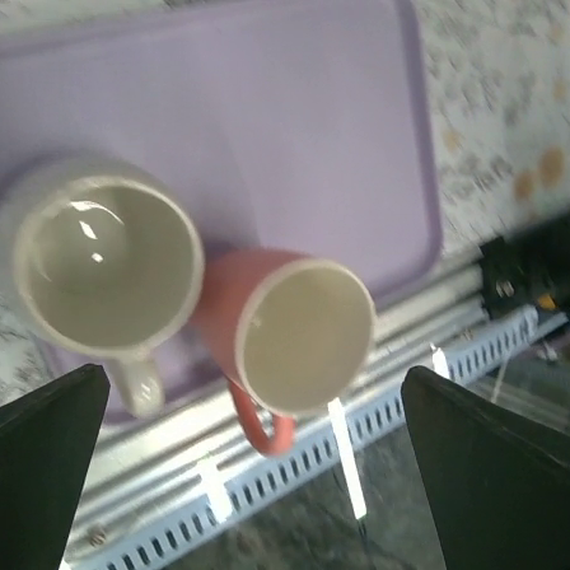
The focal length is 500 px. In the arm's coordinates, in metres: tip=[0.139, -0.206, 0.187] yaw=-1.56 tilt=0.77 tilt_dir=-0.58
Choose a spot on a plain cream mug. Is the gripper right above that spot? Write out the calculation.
Plain cream mug: at (97, 251)
Where the gripper would land: (141, 293)
Gap right in the picture: about -0.013 m
Gap up in the picture: about 0.017 m
Picture right, in the arm's axes = (cos(yaw), sin(yaw)) = (cos(-1.56), sin(-1.56)) = (0.011, -1.000)
Picture up, in the arm's axes = (-sin(yaw), cos(yaw)) = (1.000, 0.011)
Move = gap right * picture right + gap up * picture up = -0.013 * (0.011, -1.000) + 0.017 * (1.000, 0.011) = (0.017, 0.013) m
Goal = tip + move = (0.139, -0.206) + (0.017, 0.013) = (0.156, -0.193) m
Length of the move = sqrt(0.017^2 + 0.013^2) = 0.021 m
Lined up (within 0.02 m)? 0.021 >= 0.02, so no
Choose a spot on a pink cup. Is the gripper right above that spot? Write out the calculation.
Pink cup: at (283, 318)
Where the gripper would land: (141, 293)
Gap right in the picture: about 0.090 m
Gap up in the picture: about -0.027 m
Picture right, in the arm's axes = (cos(yaw), sin(yaw)) = (cos(-1.56), sin(-1.56)) = (0.011, -1.000)
Picture up, in the arm's axes = (-sin(yaw), cos(yaw)) = (1.000, 0.011)
Move = gap right * picture right + gap up * picture up = 0.090 * (0.011, -1.000) + (-0.027) * (1.000, 0.011) = (-0.026, -0.090) m
Goal = tip + move = (0.139, -0.206) + (-0.026, -0.090) = (0.113, -0.296) m
Length of the move = sqrt((-0.026)^2 + (-0.090)^2) = 0.094 m
Lined up (within 0.02 m)? 0.094 >= 0.02, so no
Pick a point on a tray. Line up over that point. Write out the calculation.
Tray: at (278, 113)
Where the gripper would land: (141, 293)
Gap right in the picture: about 0.108 m
Gap up in the picture: about 0.099 m
Picture right, in the arm's axes = (cos(yaw), sin(yaw)) = (cos(-1.56), sin(-1.56)) = (0.011, -1.000)
Picture up, in the arm's axes = (-sin(yaw), cos(yaw)) = (1.000, 0.011)
Move = gap right * picture right + gap up * picture up = 0.108 * (0.011, -1.000) + 0.099 * (1.000, 0.011) = (0.100, -0.107) m
Goal = tip + move = (0.139, -0.206) + (0.100, -0.107) = (0.239, -0.313) m
Length of the move = sqrt(0.100^2 + (-0.107)^2) = 0.146 m
Lined up to begin with (within 0.02 m)? 0.146 >= 0.02, so no
